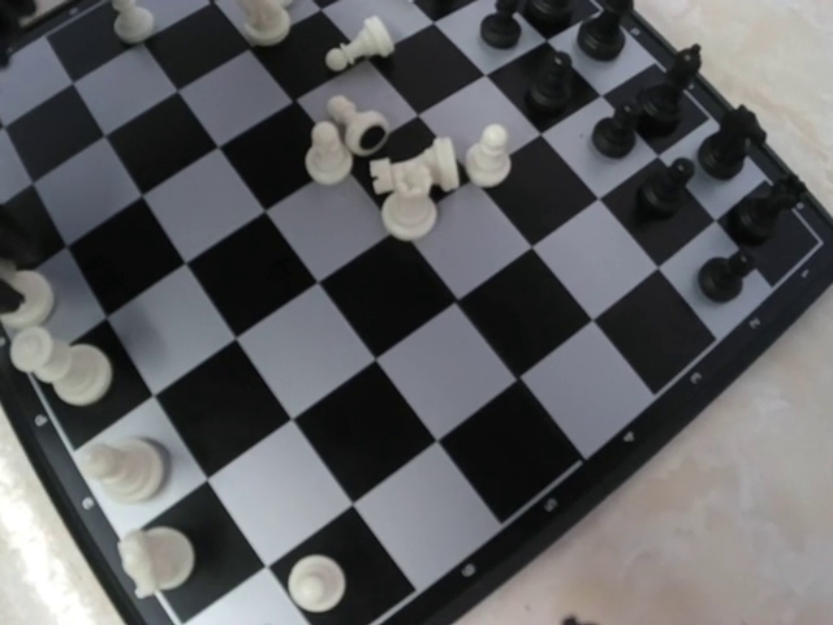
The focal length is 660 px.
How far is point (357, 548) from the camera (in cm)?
18.9
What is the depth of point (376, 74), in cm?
23.8
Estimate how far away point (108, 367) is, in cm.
19.8
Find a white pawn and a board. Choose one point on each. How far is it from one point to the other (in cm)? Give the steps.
White pawn: at (487, 159), depth ≈ 21.6 cm
Board: at (409, 413), depth ≈ 20.1 cm
Offset in the image plane ≈ 8.5 cm
Depth offset = 21.6 − 20.1 = 1.5 cm
Straight-line distance = √(offset in the image plane² + depth offset²) = √(8.5² + 1.5²) = 8.6 cm
